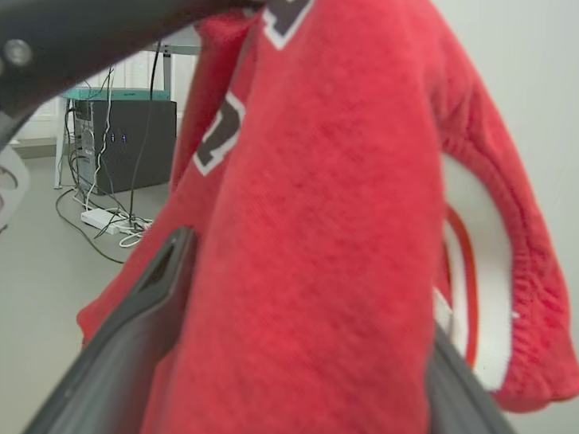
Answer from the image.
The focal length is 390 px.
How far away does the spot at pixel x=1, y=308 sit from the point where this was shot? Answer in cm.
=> The depth is 99.3 cm.
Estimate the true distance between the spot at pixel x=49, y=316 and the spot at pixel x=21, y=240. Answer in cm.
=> Roughly 55.8 cm in a straight line.
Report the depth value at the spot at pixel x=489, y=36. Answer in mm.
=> Around 580 mm.
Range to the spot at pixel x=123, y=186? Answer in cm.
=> The spot at pixel x=123, y=186 sits about 193.9 cm away.
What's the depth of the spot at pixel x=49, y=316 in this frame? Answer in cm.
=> Somewhere near 98.3 cm.
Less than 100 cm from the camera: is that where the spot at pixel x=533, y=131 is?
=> Yes
